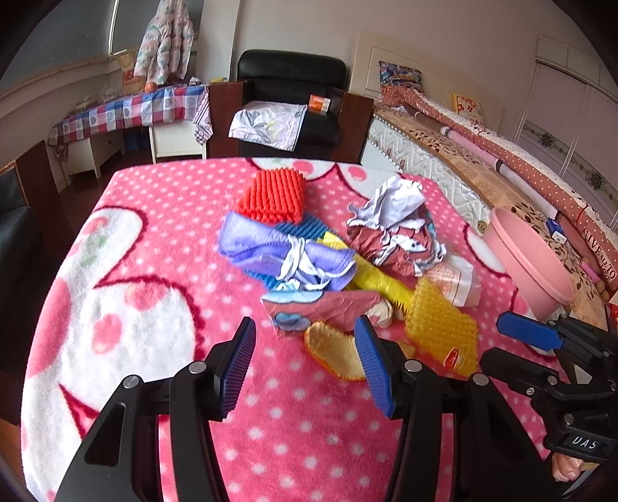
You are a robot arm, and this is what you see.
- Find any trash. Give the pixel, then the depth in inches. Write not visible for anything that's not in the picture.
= [340, 263], 5.5 in
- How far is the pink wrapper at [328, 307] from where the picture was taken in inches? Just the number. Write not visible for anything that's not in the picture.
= 5.6
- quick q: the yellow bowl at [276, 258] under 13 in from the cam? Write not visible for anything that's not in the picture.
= not visible
